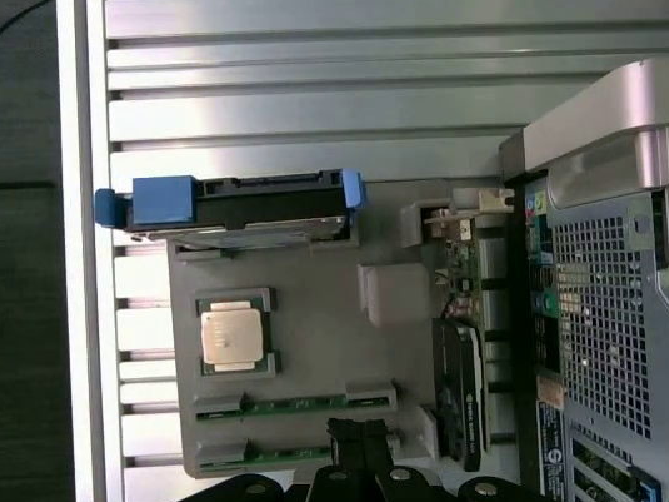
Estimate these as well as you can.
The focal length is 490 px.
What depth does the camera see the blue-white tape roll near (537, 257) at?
This photo doesn't show any blue-white tape roll.
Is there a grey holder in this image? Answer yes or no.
yes
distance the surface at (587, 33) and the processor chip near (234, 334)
14.2 inches
